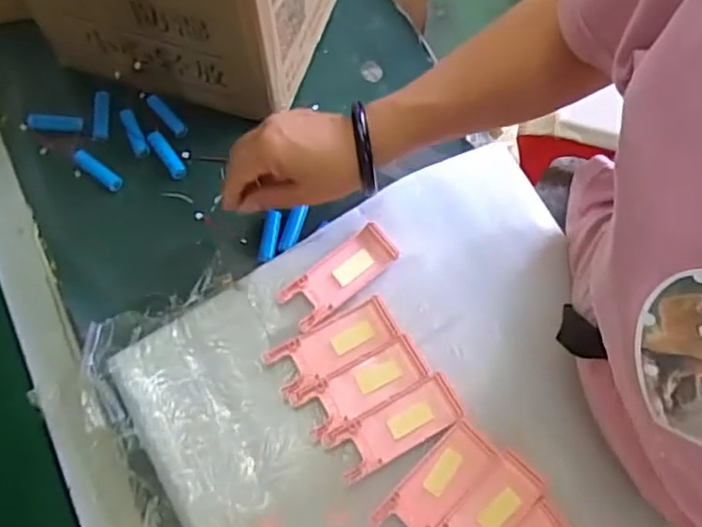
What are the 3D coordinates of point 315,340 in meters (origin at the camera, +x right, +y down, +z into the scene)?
(-0.028, 0.060, 0.476)

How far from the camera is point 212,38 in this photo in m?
0.476

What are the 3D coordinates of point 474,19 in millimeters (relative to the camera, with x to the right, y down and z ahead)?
(333, -657, 1630)

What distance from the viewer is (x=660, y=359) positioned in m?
0.247

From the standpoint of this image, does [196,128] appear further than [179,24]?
Yes

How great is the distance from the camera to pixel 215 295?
48.2 cm

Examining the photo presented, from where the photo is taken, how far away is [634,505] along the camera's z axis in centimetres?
44.2

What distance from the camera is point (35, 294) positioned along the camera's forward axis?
494 mm

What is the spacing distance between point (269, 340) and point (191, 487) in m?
0.118

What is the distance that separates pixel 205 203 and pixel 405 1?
3.066ft

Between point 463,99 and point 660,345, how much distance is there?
0.744 feet

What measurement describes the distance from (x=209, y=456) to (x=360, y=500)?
11.4cm

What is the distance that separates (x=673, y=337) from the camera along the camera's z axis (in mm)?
240

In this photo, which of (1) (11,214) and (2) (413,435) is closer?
(2) (413,435)

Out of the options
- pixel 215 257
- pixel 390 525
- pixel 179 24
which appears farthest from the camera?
pixel 215 257

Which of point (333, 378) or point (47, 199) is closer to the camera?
point (333, 378)

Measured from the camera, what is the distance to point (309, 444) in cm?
44.5

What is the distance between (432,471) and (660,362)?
0.236 meters

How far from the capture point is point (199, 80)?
1.734 feet

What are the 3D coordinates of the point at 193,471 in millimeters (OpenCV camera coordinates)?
(-114, 150, 438)

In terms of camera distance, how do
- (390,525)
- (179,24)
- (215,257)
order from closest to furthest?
(390,525) < (179,24) < (215,257)

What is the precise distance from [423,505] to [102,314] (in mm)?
294

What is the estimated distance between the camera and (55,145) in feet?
1.804
